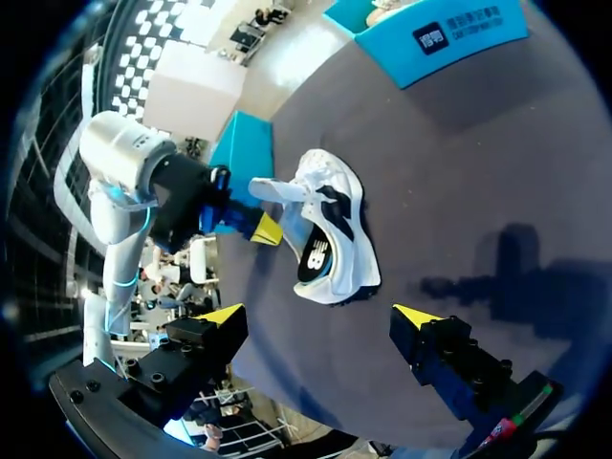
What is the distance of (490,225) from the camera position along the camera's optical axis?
0.599 ft

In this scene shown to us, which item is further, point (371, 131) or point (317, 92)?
point (317, 92)

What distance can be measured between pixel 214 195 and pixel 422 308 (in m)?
0.302

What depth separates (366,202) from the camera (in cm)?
32.7

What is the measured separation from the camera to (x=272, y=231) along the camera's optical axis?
9.81 inches

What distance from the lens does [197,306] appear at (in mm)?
3065

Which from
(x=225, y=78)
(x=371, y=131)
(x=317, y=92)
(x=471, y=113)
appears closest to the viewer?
(x=471, y=113)

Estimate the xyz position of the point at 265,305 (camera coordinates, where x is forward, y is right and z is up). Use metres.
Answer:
(0.537, -0.154, -0.202)

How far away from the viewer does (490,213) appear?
183 millimetres

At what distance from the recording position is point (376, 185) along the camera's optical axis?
31.6 cm

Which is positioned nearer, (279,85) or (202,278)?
(202,278)

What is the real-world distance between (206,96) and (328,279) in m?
6.079

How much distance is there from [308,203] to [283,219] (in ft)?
0.177

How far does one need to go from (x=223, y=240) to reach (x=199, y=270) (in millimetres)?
1061

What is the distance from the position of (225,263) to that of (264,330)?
1.367 ft

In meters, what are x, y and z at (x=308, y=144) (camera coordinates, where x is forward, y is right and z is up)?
(0.459, -0.027, 0.221)

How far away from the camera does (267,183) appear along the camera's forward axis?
247 mm

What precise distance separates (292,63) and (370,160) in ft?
11.541

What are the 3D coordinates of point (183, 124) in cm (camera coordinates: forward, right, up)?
(430.4, -405.6, 327.8)

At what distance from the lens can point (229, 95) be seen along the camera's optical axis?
13.409 ft

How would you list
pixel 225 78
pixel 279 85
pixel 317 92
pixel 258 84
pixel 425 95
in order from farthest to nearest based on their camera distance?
pixel 225 78 → pixel 258 84 → pixel 279 85 → pixel 317 92 → pixel 425 95

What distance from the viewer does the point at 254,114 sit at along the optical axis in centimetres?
314.3
